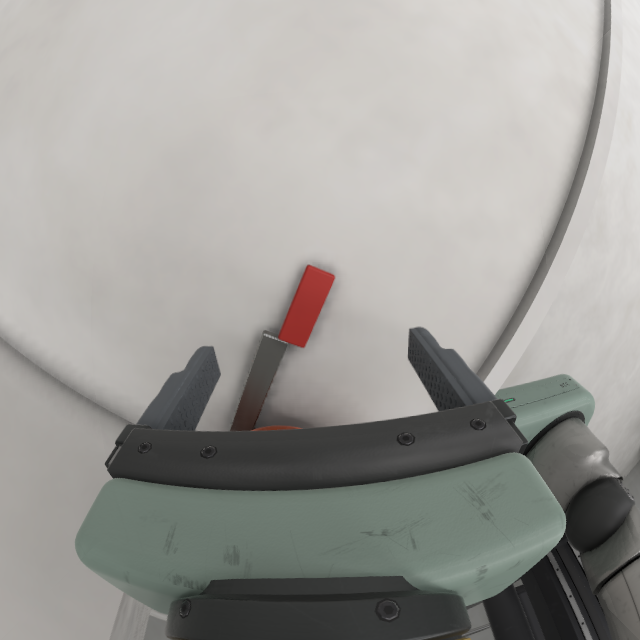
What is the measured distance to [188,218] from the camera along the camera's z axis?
190mm

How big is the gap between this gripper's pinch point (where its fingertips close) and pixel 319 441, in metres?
0.095

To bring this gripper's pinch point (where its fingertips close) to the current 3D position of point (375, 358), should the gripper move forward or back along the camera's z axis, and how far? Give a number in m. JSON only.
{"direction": "forward", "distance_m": 0.074}

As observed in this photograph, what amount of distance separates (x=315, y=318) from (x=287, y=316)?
0.020 metres

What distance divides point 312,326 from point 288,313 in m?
0.020

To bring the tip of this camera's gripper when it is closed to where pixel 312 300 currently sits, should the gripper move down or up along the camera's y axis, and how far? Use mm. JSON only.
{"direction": "up", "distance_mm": 32}

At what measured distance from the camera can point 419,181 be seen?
7.30 inches

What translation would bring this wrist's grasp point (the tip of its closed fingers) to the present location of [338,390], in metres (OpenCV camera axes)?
(0.021, 0.042, 0.085)

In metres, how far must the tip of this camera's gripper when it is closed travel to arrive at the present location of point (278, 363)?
0.071

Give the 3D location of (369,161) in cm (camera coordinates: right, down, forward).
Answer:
(3.4, -11.0, 18.0)

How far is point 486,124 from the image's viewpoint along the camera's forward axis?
16.6cm

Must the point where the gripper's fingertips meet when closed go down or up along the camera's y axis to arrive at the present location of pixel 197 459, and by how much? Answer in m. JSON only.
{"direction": "down", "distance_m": 0.017}

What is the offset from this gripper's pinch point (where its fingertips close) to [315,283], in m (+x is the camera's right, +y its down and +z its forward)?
(0.002, -0.044, 0.040)

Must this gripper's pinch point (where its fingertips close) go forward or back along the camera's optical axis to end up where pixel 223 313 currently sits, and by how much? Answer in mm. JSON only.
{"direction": "forward", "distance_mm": 55}

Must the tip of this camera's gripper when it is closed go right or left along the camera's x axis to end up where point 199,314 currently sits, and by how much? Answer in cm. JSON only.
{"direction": "left", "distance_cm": 9.1}

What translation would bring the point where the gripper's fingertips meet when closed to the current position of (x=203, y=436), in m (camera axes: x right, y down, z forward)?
(-0.028, 0.014, -0.091)

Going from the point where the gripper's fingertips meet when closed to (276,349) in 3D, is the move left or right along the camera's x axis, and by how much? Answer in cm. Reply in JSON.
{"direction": "left", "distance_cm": 2.9}

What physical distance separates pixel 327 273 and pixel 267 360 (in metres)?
0.083

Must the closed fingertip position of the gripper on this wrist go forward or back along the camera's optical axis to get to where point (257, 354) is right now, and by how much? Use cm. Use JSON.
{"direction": "forward", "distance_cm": 6.0}

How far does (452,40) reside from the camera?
13.8cm
